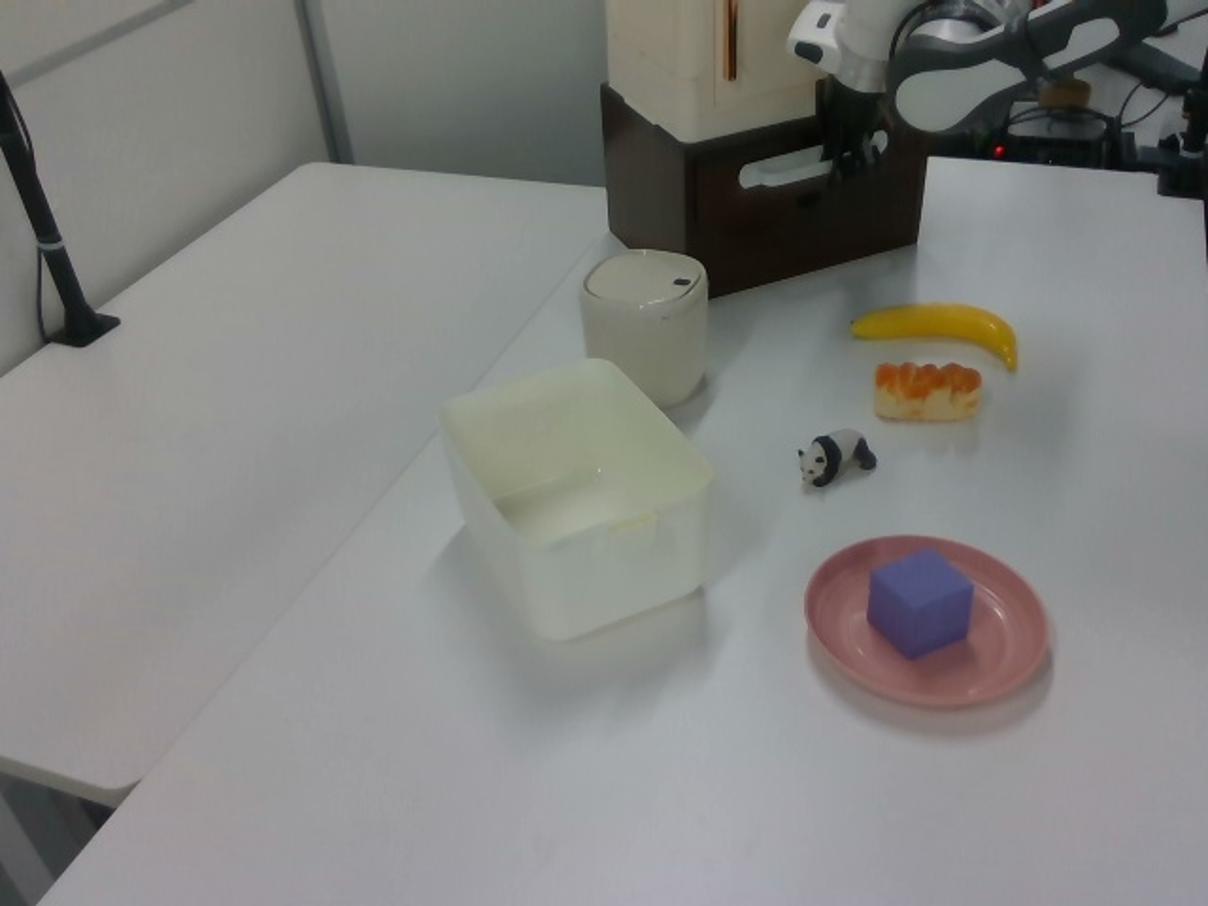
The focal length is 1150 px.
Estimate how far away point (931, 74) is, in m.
1.064
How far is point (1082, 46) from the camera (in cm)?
98.7
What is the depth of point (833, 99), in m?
1.270
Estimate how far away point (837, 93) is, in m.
1.258
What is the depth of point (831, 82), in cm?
126.2
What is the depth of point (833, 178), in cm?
139.5
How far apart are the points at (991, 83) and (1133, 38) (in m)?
0.122
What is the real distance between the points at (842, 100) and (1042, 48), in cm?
28.6
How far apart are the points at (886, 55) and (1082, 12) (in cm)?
24.2
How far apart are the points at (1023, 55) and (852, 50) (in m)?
0.219
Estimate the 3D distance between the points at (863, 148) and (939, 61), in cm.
24.7
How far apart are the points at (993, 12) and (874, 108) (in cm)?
19.3
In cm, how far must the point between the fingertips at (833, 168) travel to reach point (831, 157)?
1.4
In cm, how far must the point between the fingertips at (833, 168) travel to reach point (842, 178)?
2.6
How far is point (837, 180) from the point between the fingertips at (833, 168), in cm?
2.8
